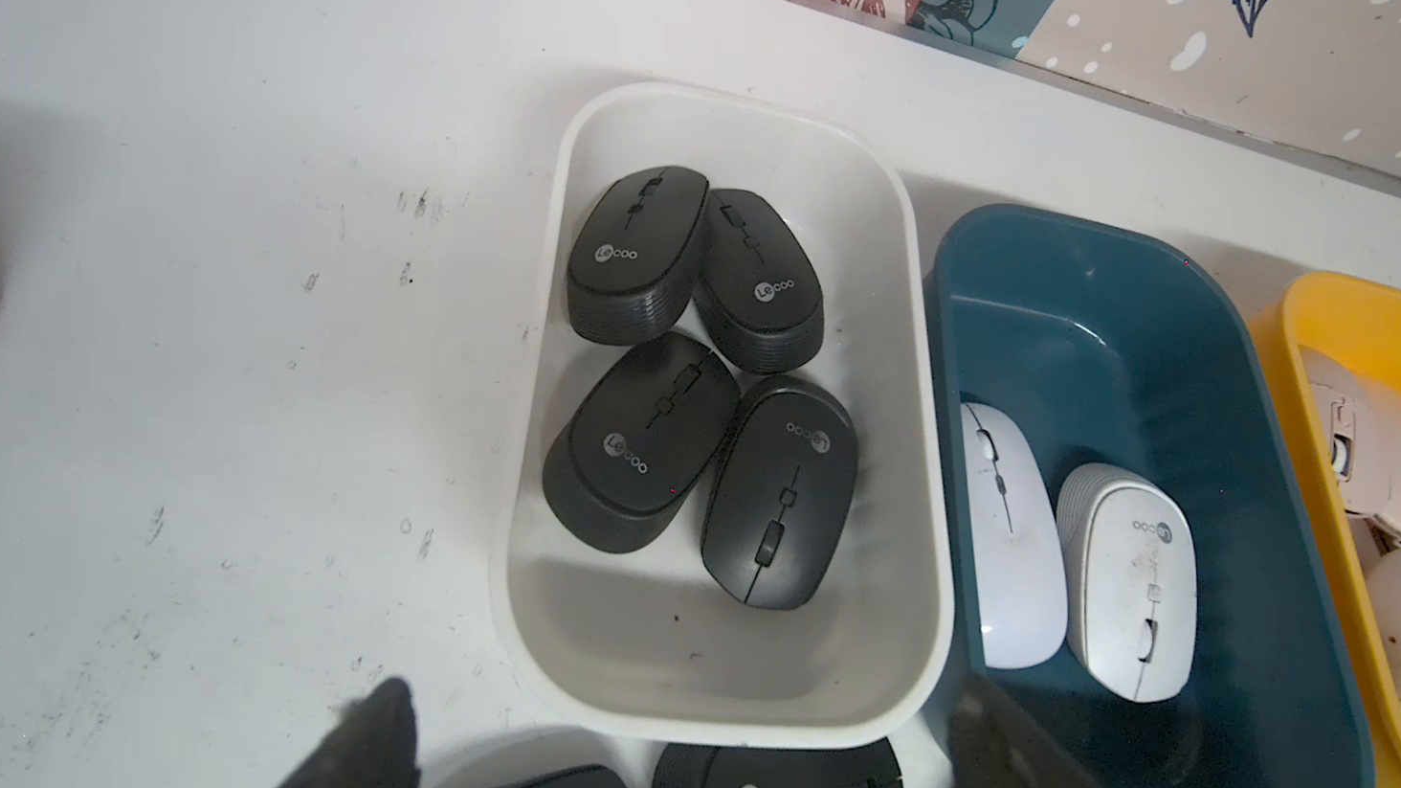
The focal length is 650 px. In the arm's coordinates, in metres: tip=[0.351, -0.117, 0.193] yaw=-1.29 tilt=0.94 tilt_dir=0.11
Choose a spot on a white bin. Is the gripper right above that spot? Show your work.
White bin: pixel (720, 111)
Spot straight below the gripper: (589, 689)
Gap right in the picture ~ 0.049 m
Gap up in the picture ~ 0.230 m
Picture right, in the arm's axes = (cos(yaw), sin(yaw)) = (cos(-1.29), sin(-1.29)) = (0.277, -0.961)
Picture up, in the arm's axes = (-sin(yaw), cos(yaw)) = (0.961, 0.277)
Move = gap right * picture right + gap up * picture up = 0.049 * (0.277, -0.961) + 0.230 * (0.961, 0.277) = (0.235, 0.017) m
Goal = tip + move = (0.351, -0.117) + (0.235, 0.017) = (0.586, -0.100) m
Length of the move = sqrt(0.235**2 + 0.017**2) = 0.236 m
Lined up (within 0.02 m)? 0.236 >= 0.02, so no
